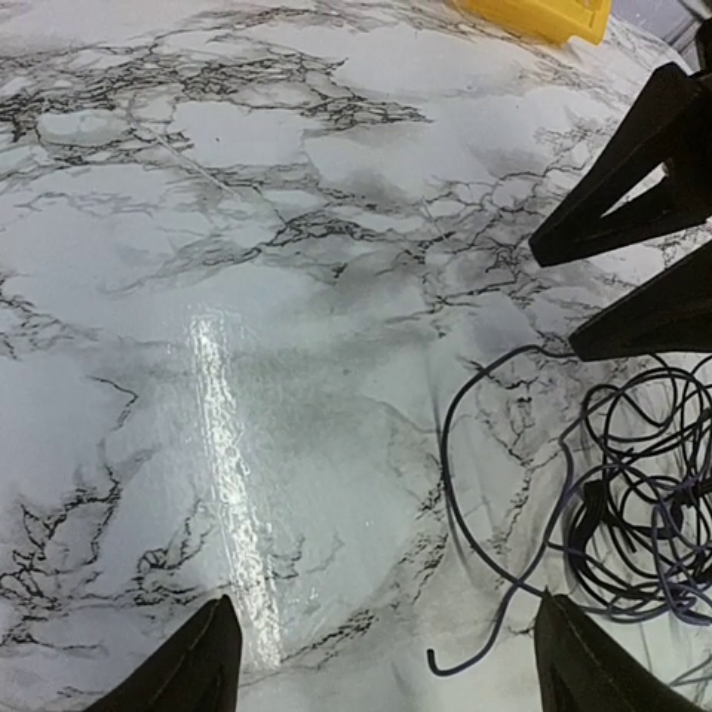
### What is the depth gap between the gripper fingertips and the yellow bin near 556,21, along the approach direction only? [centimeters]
32.9 centimeters

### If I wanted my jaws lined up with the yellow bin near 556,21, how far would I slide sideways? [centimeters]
Right by 13.2 centimeters

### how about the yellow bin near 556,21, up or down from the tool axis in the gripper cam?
Up

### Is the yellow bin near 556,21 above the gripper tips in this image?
Yes

